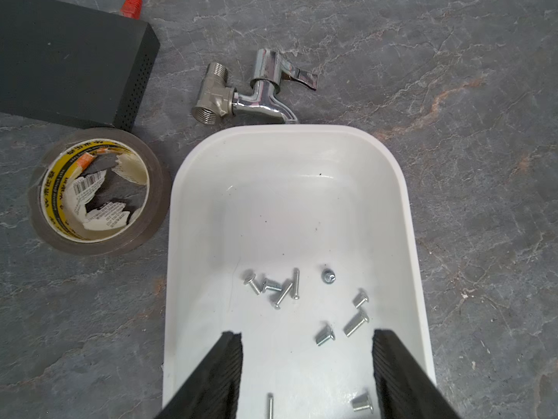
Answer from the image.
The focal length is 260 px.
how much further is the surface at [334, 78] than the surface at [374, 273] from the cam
5.0 cm
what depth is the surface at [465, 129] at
26.0 cm
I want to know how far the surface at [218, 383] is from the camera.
7.7 cm
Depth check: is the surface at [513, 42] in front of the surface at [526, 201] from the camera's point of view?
No
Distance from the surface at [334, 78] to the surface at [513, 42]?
23.8 cm
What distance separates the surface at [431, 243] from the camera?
23.6 cm
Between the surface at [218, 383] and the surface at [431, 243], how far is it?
22.9 cm
